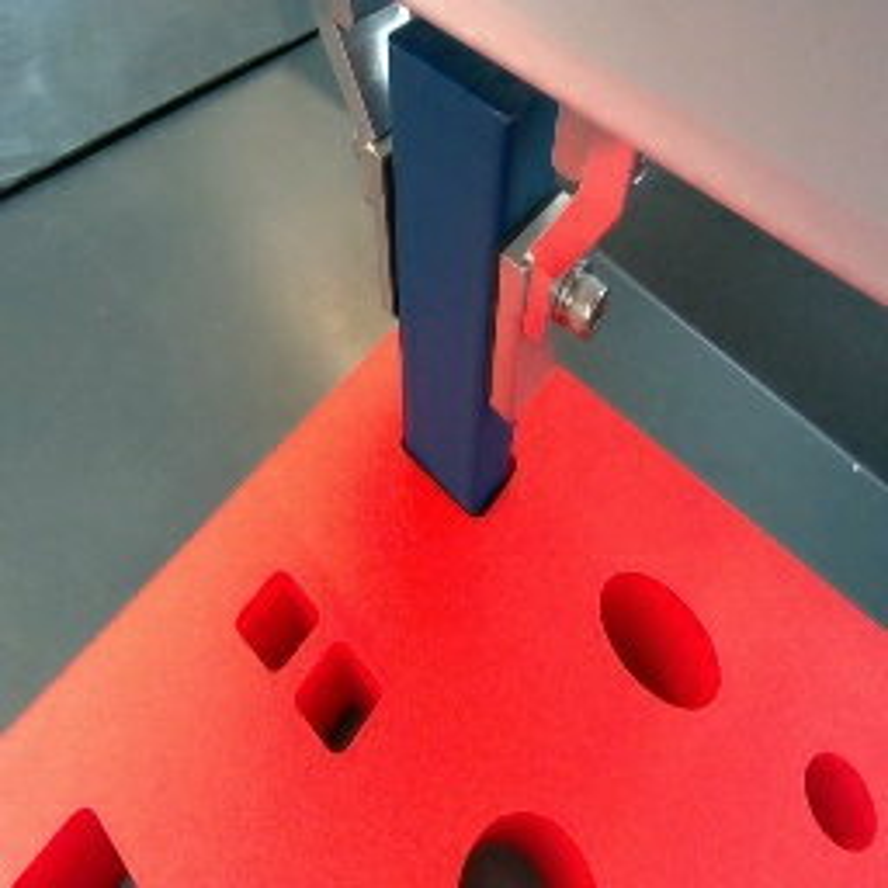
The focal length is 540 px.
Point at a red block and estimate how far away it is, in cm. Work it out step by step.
Pixel: (605, 678)
Opposite edges: (126, 613), (855, 613)
Size in the image = 855 - 126 = 729 px
Physical size ≈ 21.9 cm
Depth = focal length · physical size / size in the image = 540 · 21.9 / 729 = 16.2 cm
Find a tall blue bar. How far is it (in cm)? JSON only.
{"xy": [473, 143], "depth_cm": 10.7}
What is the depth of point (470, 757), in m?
0.14
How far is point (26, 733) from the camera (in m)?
0.14
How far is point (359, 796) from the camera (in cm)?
13.8
